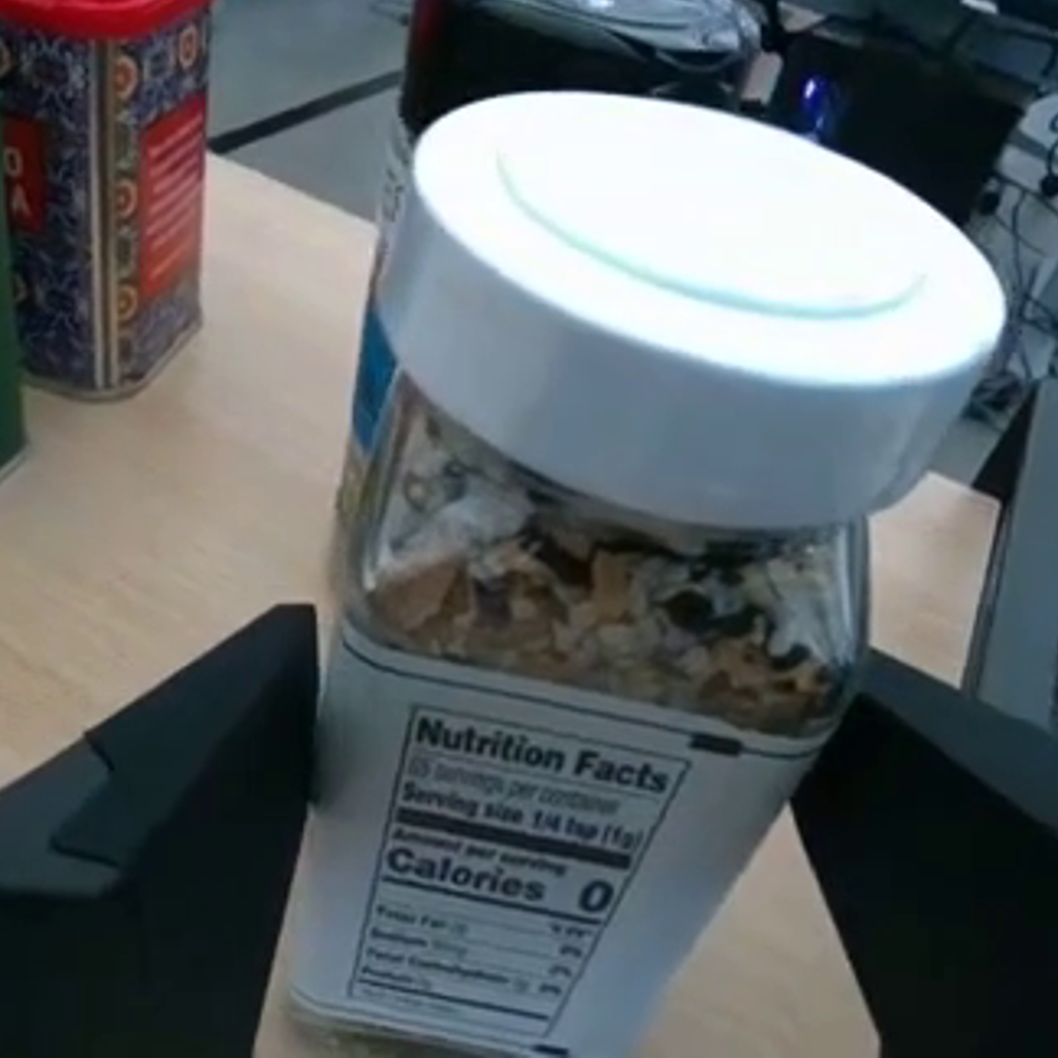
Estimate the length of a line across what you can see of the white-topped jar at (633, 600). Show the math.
Real span ≈ 4.2 cm
Endpoints: (357, 519), (855, 665)
Span in pixels = √((855 - 357)² + (665 - 519)²) = 519 px
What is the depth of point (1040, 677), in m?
0.16
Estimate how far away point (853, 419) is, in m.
0.07
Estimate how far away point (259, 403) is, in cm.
23.1
